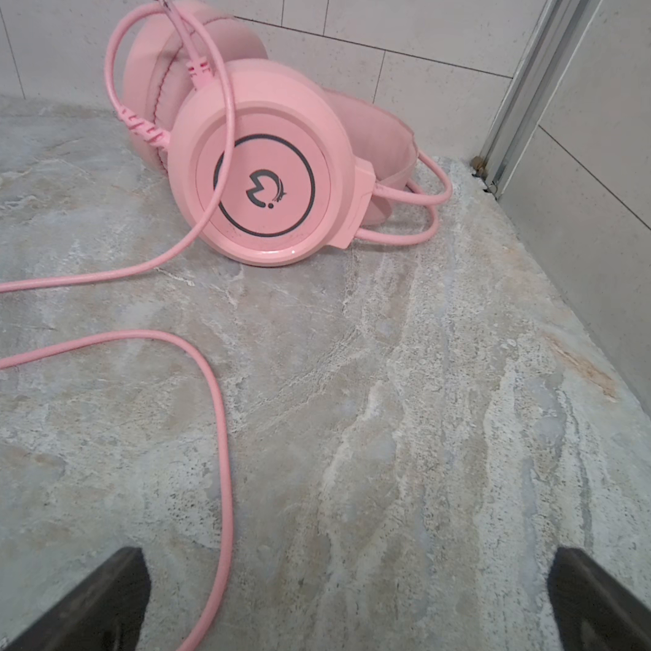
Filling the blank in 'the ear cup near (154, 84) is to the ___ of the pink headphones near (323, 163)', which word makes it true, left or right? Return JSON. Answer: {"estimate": "left"}
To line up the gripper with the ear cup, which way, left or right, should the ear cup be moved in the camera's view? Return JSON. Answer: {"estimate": "right"}
